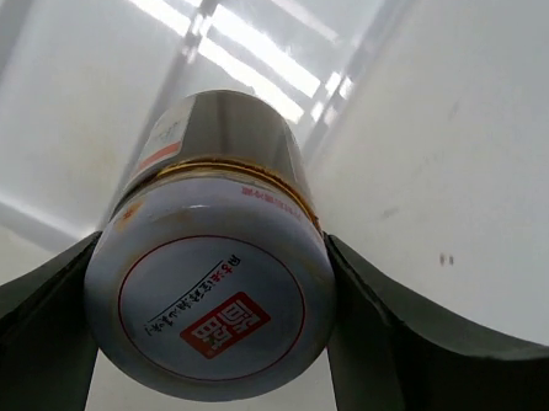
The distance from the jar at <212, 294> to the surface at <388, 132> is 23.9 cm.
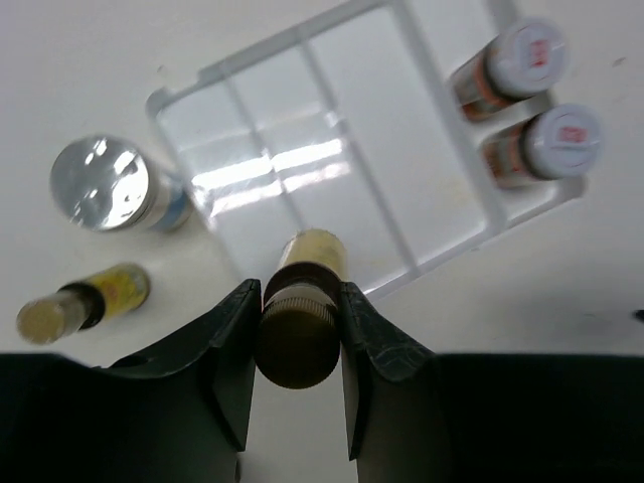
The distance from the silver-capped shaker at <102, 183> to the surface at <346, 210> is 23.1 cm.
